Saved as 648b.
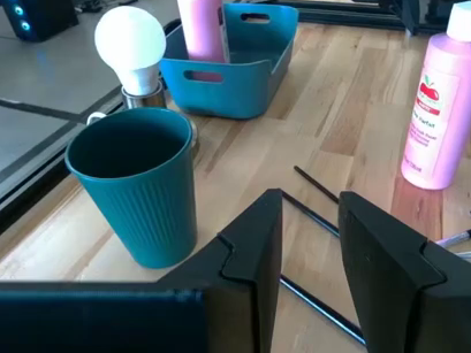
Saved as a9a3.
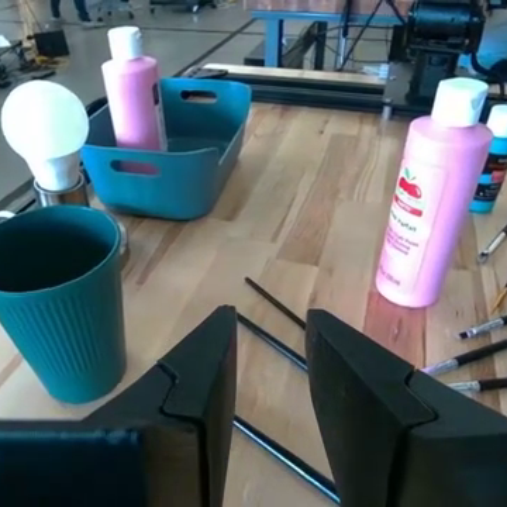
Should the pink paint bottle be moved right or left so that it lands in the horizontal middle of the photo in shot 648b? left
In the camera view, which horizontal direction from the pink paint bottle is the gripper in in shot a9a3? left
